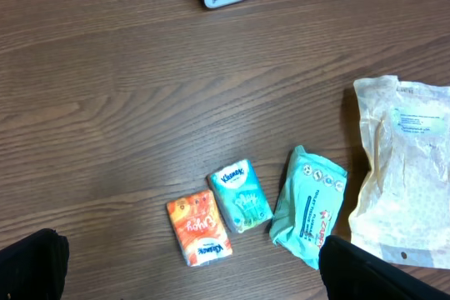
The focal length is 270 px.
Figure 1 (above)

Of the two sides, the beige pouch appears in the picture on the right.
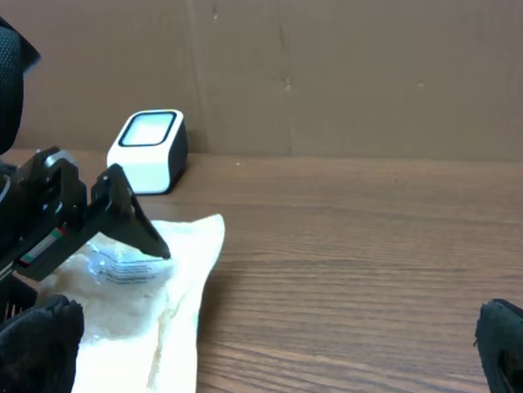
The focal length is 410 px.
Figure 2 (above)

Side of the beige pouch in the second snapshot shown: left.
